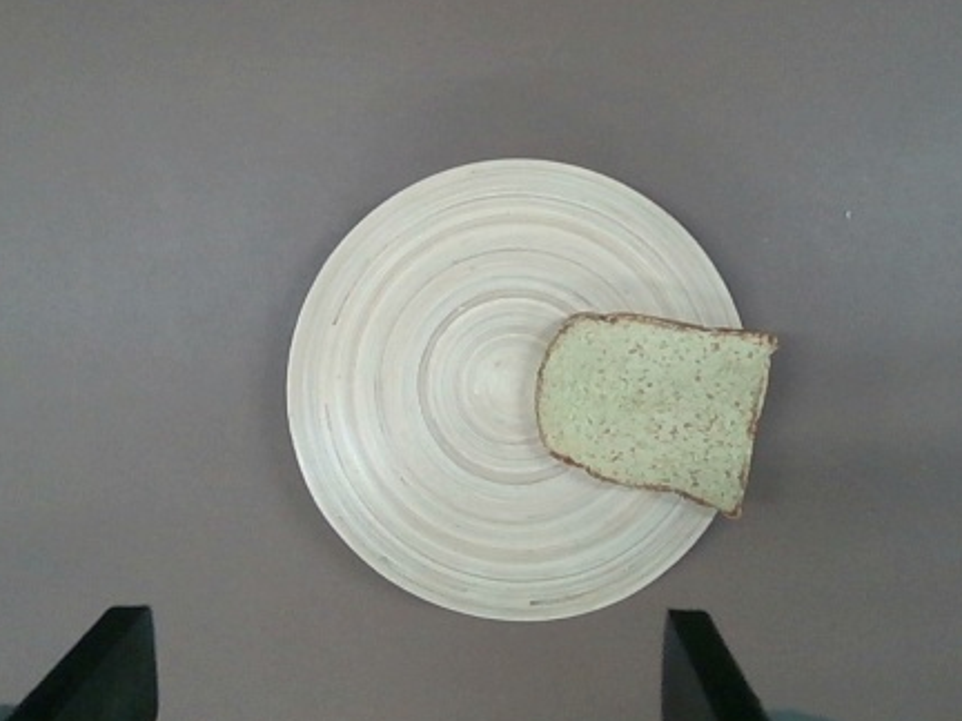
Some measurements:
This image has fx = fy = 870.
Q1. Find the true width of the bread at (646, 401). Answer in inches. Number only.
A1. 5.5

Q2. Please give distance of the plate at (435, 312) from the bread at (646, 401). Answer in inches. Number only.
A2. 5.9

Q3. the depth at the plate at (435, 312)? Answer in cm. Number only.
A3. 58.3

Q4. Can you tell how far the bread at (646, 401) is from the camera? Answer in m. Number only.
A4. 0.548

